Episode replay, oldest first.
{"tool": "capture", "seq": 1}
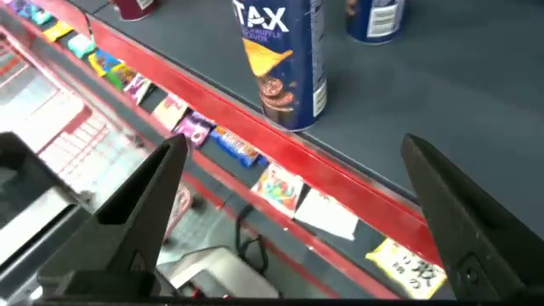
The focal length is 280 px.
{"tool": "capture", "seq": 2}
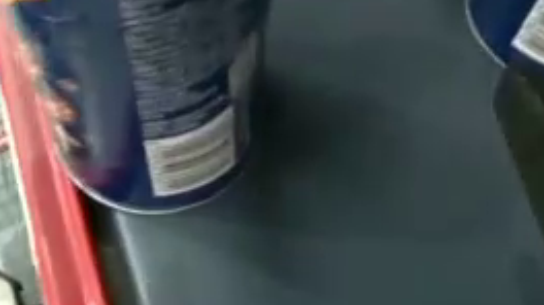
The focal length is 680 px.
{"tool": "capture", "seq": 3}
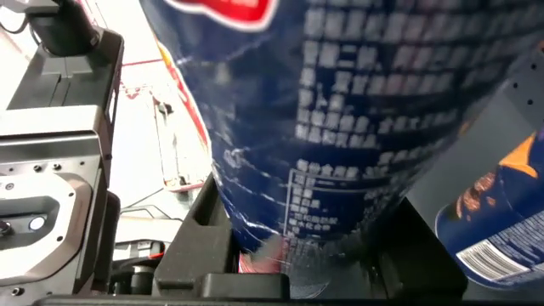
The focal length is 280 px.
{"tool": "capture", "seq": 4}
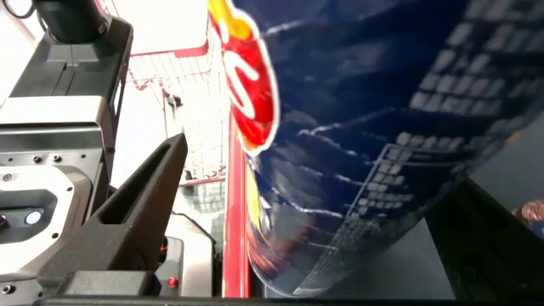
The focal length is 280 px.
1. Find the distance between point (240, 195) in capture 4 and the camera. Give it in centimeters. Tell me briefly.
The range from the camera to point (240, 195) in capture 4 is 23.1 centimetres.
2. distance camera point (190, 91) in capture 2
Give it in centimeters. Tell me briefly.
The camera sees point (190, 91) in capture 2 at a depth of 15.3 centimetres.
